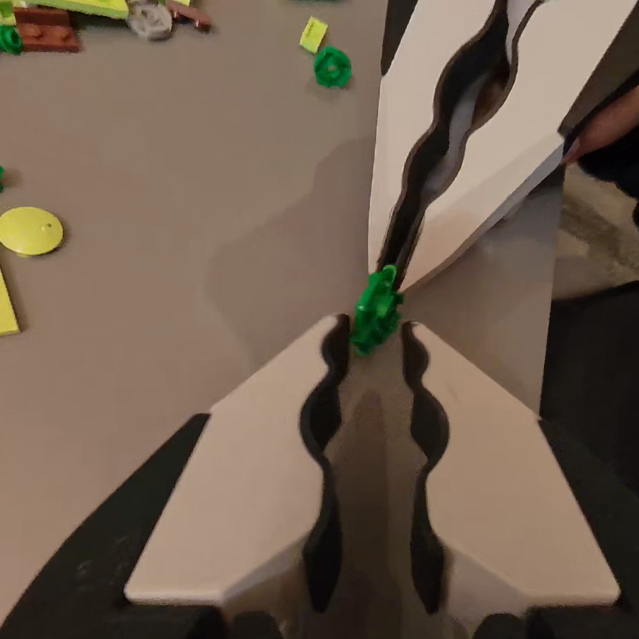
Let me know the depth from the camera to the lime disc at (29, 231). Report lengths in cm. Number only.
15.6

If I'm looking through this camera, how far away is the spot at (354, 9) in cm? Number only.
25.2

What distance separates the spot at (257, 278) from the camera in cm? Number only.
17.4

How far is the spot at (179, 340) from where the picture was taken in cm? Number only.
15.7

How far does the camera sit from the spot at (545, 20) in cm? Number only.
14.0

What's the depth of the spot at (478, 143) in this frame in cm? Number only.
14.1

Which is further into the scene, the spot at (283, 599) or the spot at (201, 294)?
spot at (201, 294)

